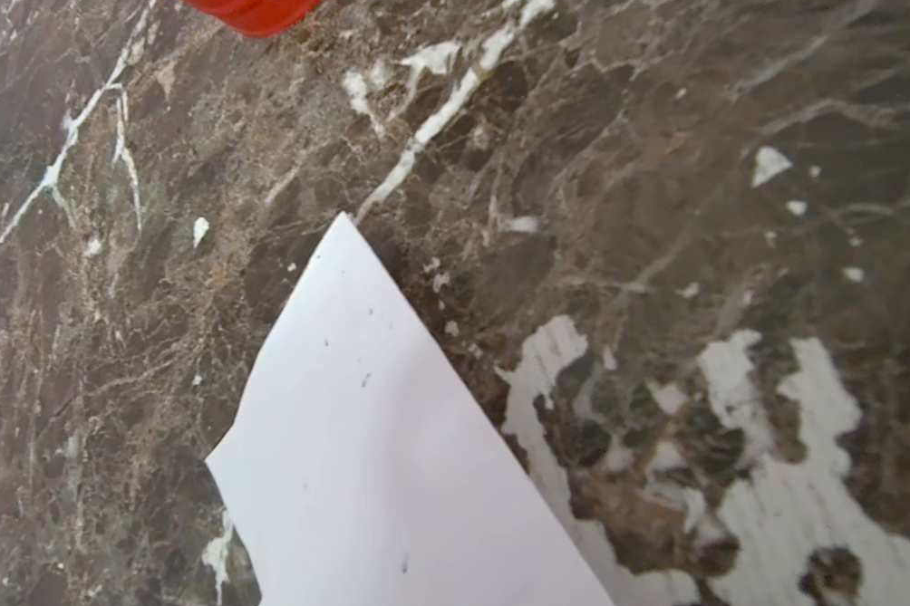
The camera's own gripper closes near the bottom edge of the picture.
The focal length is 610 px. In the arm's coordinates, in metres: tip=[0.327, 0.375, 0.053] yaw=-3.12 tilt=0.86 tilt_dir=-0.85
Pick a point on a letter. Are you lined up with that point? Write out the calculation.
Letter: at (431, 553)
Where the gripper would land, going straight down: (553, 539)
Offset right in the picture: about -0.027 m
Offset up in the picture: about -0.005 m
Picture right, in the arm's axes = (cos(yaw), sin(yaw)) = (cos(-3.12), sin(-3.12)) = (-1.000, -0.022)
Picture up, in the arm's axes = (-sin(yaw), cos(yaw)) = (0.022, -1.000)
Move = offset right * picture right + offset up * picture up = -0.027 * (-1.000, -0.022) + (-0.005) * (0.022, -1.000) = (0.027, 0.006) m
Target = tip + move = (0.327, 0.375) + (0.027, 0.006) = (0.354, 0.381) m
Distance to move = sqrt(0.027^2 + 0.006^2) = 0.028 m
Lined up (within 0.02 m)? 0.028 >= 0.02, so no
